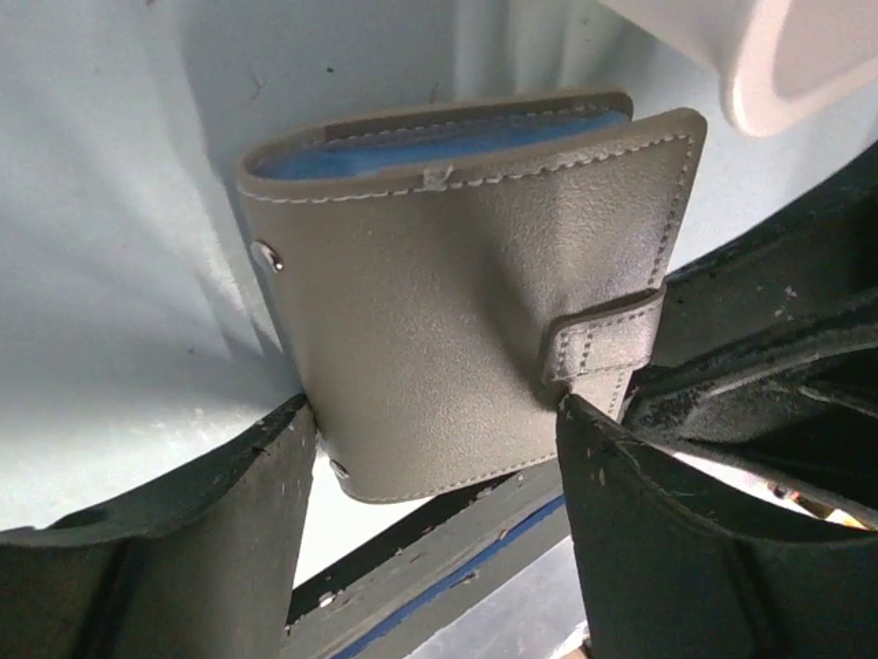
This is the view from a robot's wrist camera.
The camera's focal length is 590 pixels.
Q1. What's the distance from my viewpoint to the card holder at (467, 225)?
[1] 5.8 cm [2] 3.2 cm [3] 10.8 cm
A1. [3] 10.8 cm

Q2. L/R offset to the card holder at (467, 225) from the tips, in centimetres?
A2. Right: 0.6 cm.

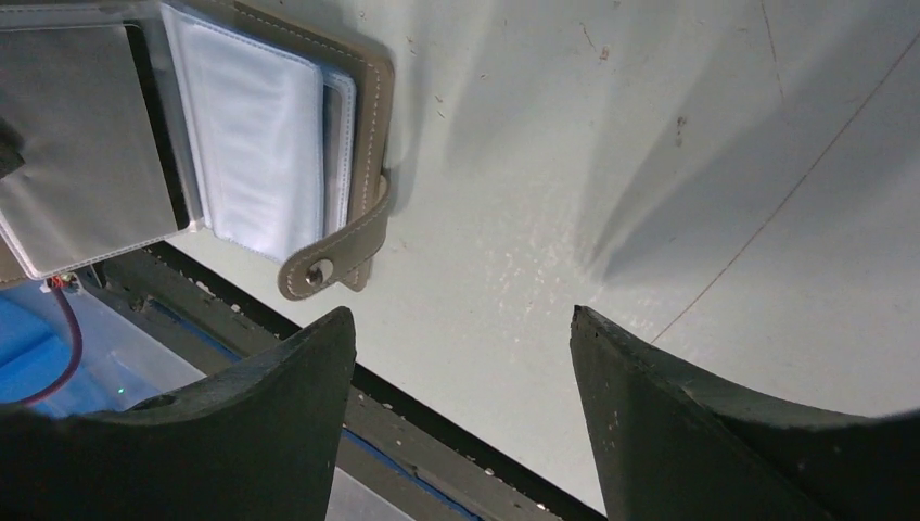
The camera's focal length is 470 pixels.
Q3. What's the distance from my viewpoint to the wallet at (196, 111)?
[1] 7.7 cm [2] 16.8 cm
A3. [2] 16.8 cm

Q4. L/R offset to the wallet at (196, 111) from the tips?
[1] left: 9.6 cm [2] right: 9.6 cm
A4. [1] left: 9.6 cm

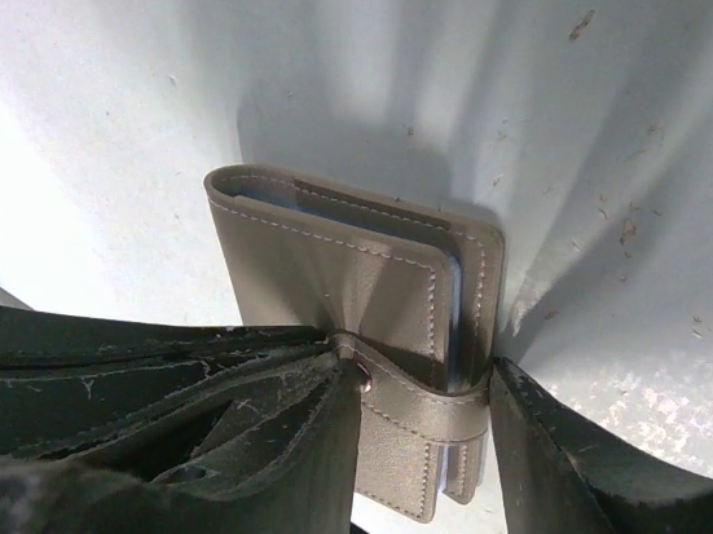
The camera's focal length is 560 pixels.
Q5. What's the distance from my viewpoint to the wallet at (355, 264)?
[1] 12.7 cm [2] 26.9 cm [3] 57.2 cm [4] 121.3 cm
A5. [1] 12.7 cm

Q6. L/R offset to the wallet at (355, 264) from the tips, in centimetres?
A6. Left: 1.7 cm.

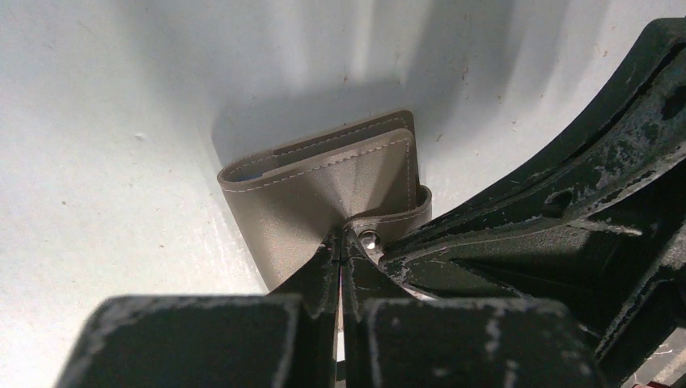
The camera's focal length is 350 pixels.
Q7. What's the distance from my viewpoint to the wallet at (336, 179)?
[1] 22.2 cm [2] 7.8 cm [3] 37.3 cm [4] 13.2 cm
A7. [4] 13.2 cm

